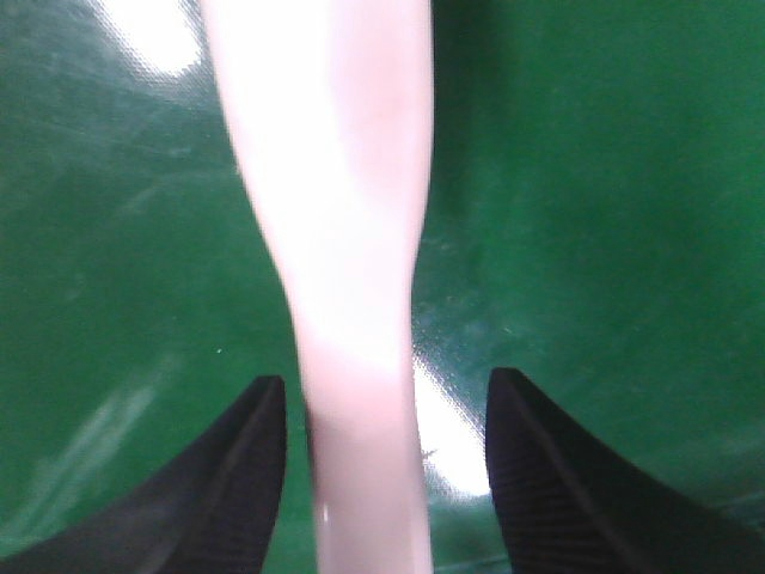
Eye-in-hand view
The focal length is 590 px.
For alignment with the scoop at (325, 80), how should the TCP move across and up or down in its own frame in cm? The alignment correction needed for the scoop at (325, 80) in the gripper frame is 1.0 cm to the left and 6.5 cm up.
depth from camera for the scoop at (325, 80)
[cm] Along the camera's viewing axis, the scoop at (325, 80) is 9.8 cm out.
